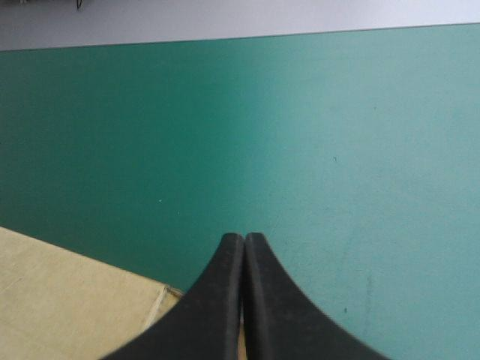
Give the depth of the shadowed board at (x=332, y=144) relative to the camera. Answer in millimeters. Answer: 471 millimeters
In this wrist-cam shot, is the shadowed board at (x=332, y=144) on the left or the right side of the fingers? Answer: right
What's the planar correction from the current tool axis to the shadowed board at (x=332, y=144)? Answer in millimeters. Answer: right by 116 millimeters, then down by 72 millimeters
